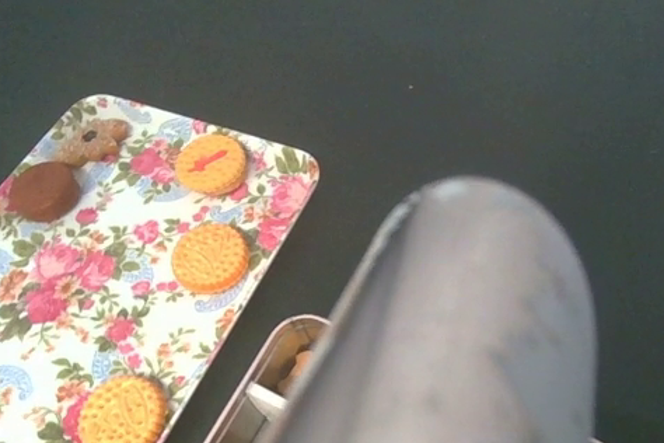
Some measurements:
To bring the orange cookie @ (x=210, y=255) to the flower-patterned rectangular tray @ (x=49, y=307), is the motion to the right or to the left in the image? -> left
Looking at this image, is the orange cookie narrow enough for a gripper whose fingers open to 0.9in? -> no
